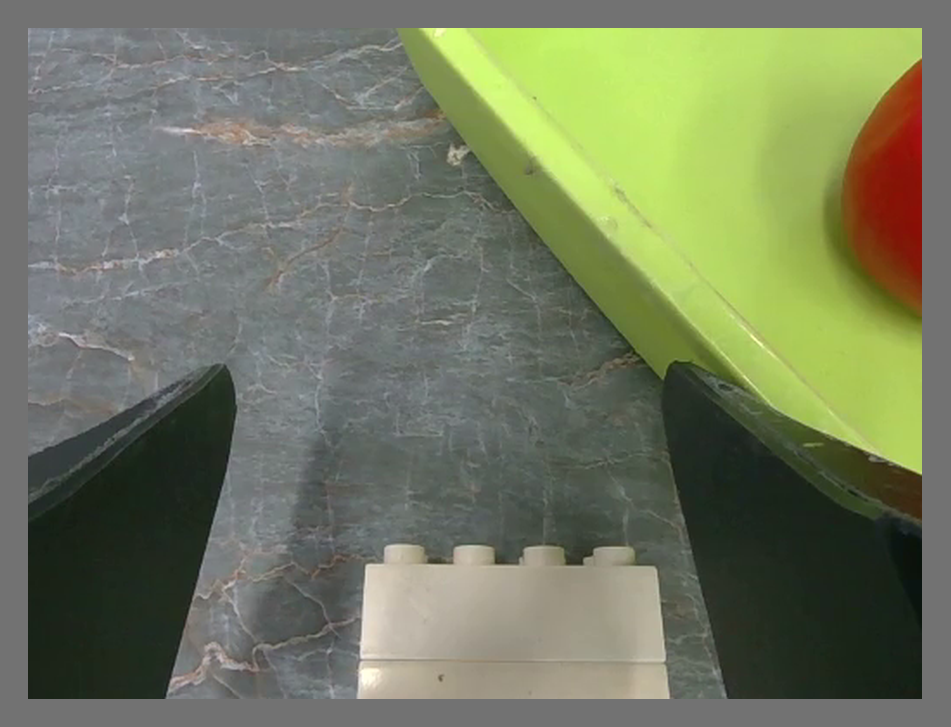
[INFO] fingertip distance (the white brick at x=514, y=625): 5.4 cm
